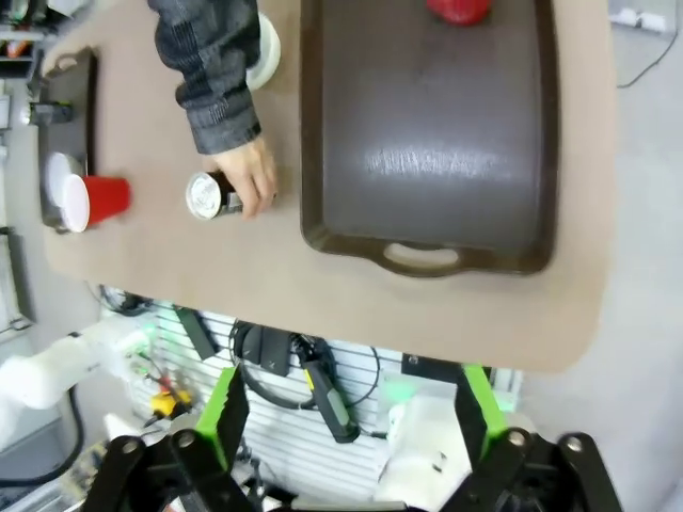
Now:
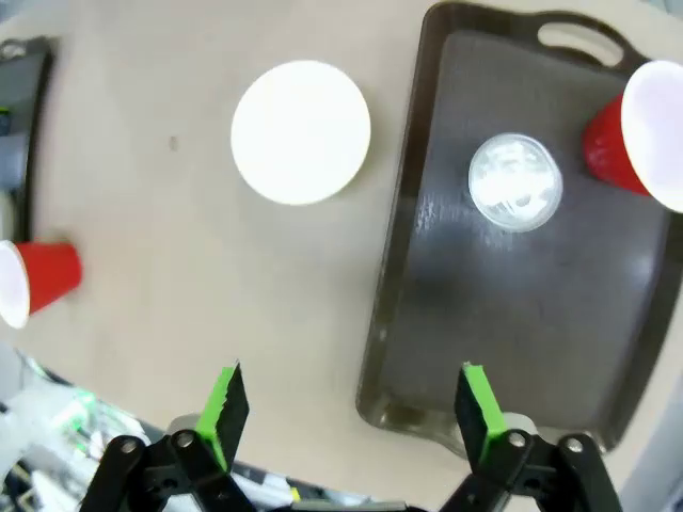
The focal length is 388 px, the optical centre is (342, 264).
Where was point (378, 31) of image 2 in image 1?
out of view
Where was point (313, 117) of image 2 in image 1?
hidden
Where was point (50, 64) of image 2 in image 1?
[96, 66]
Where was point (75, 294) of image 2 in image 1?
[125, 215]
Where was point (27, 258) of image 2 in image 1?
[88, 183]
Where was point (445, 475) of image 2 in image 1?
[394, 307]
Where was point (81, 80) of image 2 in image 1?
[119, 69]
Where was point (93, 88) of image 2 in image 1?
[127, 72]
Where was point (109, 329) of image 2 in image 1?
[150, 233]
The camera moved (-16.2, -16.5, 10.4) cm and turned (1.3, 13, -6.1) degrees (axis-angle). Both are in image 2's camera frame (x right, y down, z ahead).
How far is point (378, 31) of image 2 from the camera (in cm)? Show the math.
Same point in image 1: out of view, so can't triangulate
Estimated depth ≈ 30.2 cm
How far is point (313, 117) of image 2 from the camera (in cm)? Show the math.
Same point in image 1: hidden, so can't triangulate
Estimated depth ≈ 28.0 cm
